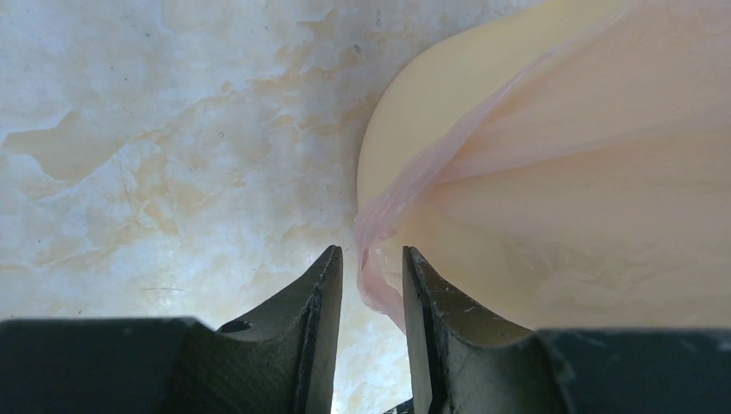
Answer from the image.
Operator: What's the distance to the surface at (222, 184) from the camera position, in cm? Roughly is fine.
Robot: 21 cm
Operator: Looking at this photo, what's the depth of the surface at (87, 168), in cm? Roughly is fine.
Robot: 18 cm
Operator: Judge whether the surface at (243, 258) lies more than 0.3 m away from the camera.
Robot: No
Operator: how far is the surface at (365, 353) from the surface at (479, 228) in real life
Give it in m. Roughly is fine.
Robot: 0.19 m
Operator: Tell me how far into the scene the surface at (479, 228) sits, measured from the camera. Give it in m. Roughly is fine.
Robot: 0.15 m
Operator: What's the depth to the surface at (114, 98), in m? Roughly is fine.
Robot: 0.18 m
